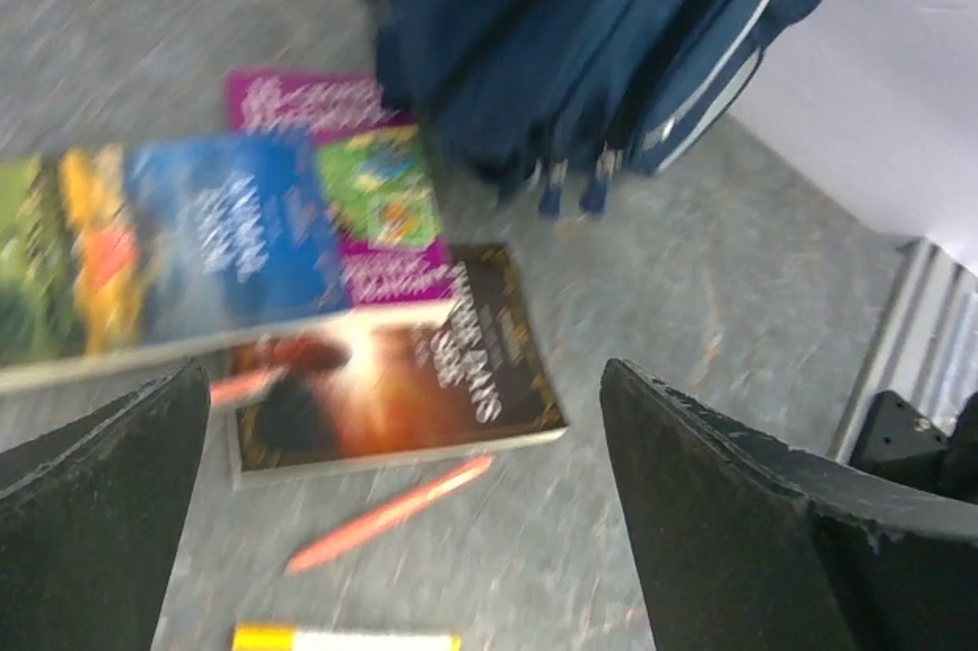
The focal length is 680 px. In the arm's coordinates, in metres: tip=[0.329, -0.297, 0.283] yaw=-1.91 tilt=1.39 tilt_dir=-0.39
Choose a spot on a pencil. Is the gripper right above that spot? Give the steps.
Pencil: pixel (390, 514)
Where the gripper would land: (284, 552)
Offset right in the picture ≈ 0.059 m
Offset up in the picture ≈ 0.022 m
Picture right, in the arm's axes = (cos(yaw), sin(yaw)) = (cos(-1.91), sin(-1.91)) = (-0.333, -0.943)
Picture up, in the arm's axes = (-sin(yaw), cos(yaw)) = (0.943, -0.333)
Move = offset right × picture right + offset up × picture up = 0.059 × (-0.333, -0.943) + 0.022 × (0.943, -0.333) = (0.001, -0.063) m
Target = tip + move = (0.329, -0.297) + (0.001, -0.063) = (0.330, -0.360) m
Distance to move = √(0.001² + (-0.063)²) = 0.063 m
Lined up (within 0.02 m)? 0.063 ≥ 0.02, so no
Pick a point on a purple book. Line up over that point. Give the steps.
Purple book: pixel (371, 156)
Where the gripper would land: (284, 552)
Offset right in the picture ≈ 0.035 m
Offset up in the picture ≈ 0.254 m
Picture right, in the arm's axes = (cos(yaw), sin(yaw)) = (cos(-1.91), sin(-1.91)) = (-0.333, -0.943)
Picture up, in the arm's axes = (-sin(yaw), cos(yaw)) = (0.943, -0.333)
Move = offset right × picture right + offset up × picture up = 0.035 × (-0.333, -0.943) + 0.254 × (0.943, -0.333) = (0.228, -0.118) m
Target = tip + move = (0.329, -0.297) + (0.228, -0.118) = (0.557, -0.415) m
Distance to move = √(0.228² + (-0.118)²) = 0.257 m
Lined up before the move (within 0.02 m)? 0.257 ≥ 0.02, so no
